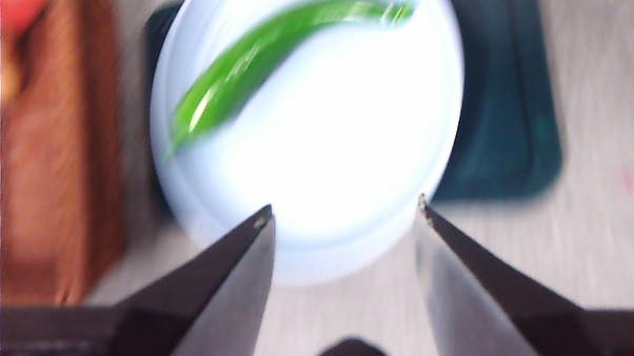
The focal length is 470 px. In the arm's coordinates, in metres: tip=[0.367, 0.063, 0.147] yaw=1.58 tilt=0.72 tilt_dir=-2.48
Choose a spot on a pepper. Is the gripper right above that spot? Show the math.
Pepper: pixel (270, 58)
Where the gripper would land: (457, 215)
Offset right in the picture: about -0.099 m
Offset up in the picture: about 0.088 m
Picture right, in the arm's axes = (cos(yaw), sin(yaw)) = (cos(1.58), sin(1.58)) = (-0.009, 1.000)
Picture up, in the arm's axes = (-sin(yaw), cos(yaw)) = (-1.000, -0.009)
Move = offset right * picture right + offset up * picture up = -0.099 * (-0.009, 1.000) + 0.088 * (-1.000, -0.009) = (-0.087, -0.100) m
New position = tip + move = (0.367, 0.063) + (-0.087, -0.100) = (0.280, -0.037) m
Distance to move = sqrt((-0.087)^2 + (-0.100)^2) = 0.133 m
Lined up (within 0.02 m)? 0.133 >= 0.02, so no
